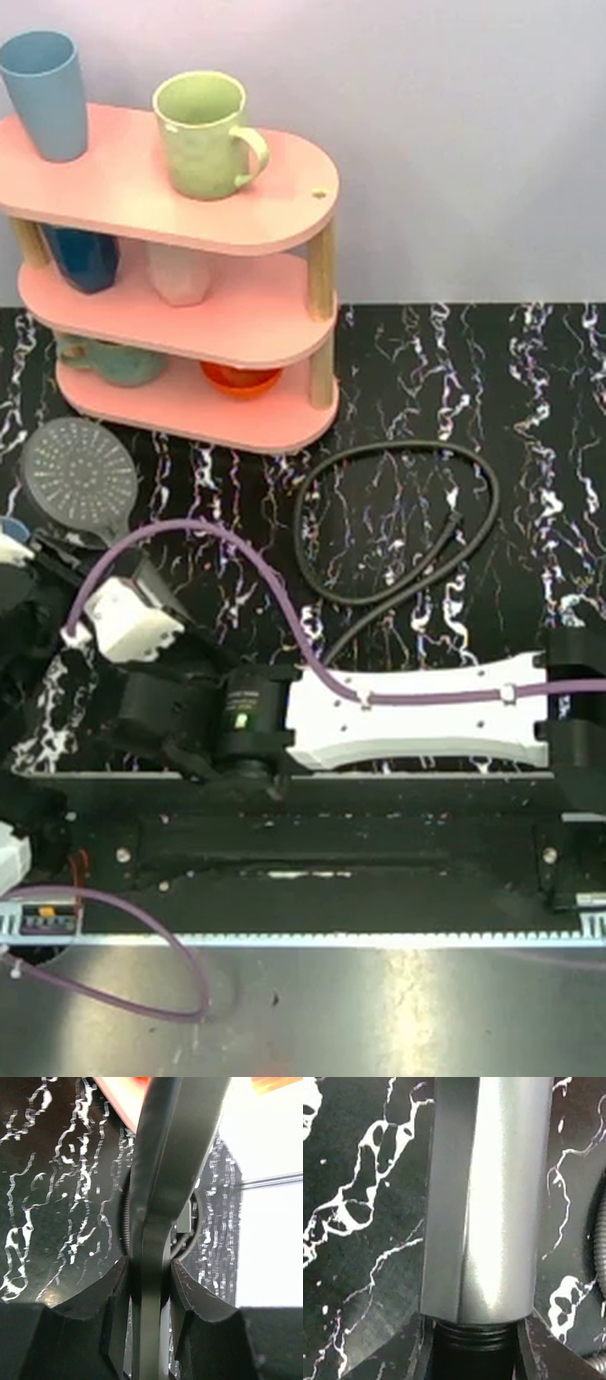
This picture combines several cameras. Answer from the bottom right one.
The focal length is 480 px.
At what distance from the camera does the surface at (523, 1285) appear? Somewhere near 11.3 centimetres.
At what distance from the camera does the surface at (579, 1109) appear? Somewhere near 36.9 centimetres.
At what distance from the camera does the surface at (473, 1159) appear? Somewhere near 10.3 centimetres.
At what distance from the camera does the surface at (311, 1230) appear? Somewhere near 27.5 centimetres.
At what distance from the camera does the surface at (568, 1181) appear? Somewhere near 35.3 centimetres.
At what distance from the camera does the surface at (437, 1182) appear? Somewhere near 10.9 centimetres.
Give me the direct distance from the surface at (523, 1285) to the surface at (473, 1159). Best guess: 3.2 centimetres.
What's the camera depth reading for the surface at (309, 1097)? The surface at (309, 1097) sits about 28.8 centimetres away.
